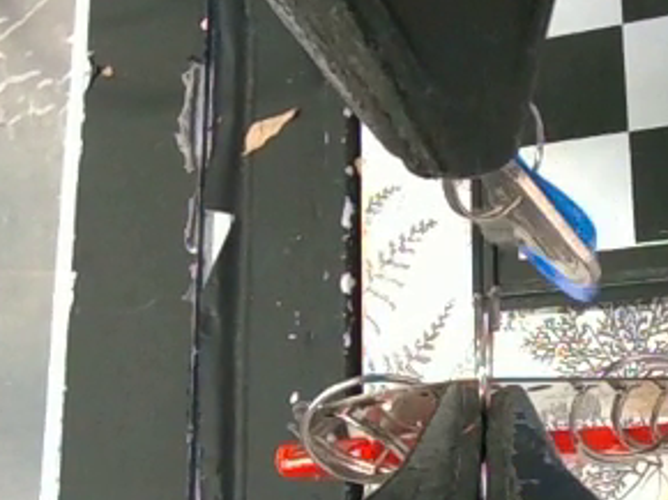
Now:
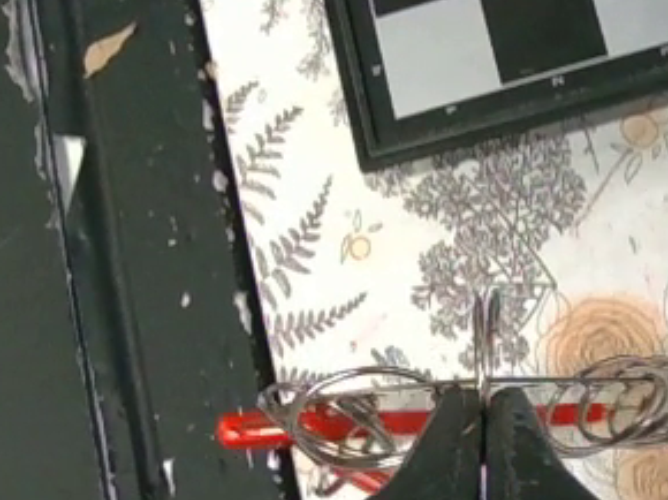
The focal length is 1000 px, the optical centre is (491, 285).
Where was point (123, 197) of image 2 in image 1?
[256, 281]
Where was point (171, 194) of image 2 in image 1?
[300, 288]
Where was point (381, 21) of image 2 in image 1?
[526, 150]
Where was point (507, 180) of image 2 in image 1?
[632, 339]
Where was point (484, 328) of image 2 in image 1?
hidden
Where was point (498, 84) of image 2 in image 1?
[632, 241]
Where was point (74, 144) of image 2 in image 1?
[222, 220]
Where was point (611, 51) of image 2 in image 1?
out of view
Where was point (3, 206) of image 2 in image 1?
[151, 270]
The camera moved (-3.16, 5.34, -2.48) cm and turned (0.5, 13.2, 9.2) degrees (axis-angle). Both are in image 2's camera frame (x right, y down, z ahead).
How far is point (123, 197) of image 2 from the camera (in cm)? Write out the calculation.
In image 1: (256, 281)
Lens distortion: small
Without the rotation = (256, 281) rotated by (-0.5, -13.2, -9.2) degrees = (-2, 350)
Parallax in y = 350 - 197 = 153 px
Pixels from centre = 350 - 285 = 65 px
Depth = (focal length * move down - pixels from centre * move ahead) / parallax = (1000 * 5.34 - 65 * (-2.48)) / 153 = (5340 - (-161.2)) / 153 = 5501.2 / 153 = 36.0 cm
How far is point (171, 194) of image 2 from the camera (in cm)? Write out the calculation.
In image 1: (300, 288)
Lens distortion: small
Without the rotation = (300, 288) rotated by (-0.5, -13.2, -9.2) degrees = (50, 350)
Parallax in y = 350 - 194 = 156 px
Pixels from centre = 350 - 285 = 65 px
Depth = (focal length * move down - pixels from centre * move ahead) / parallax = (1000 * 5.34 - 65 * (-2.48)) / 156 = (5340 - (-161.2)) / 156 = 5501.2 / 156 = 35.3 cm
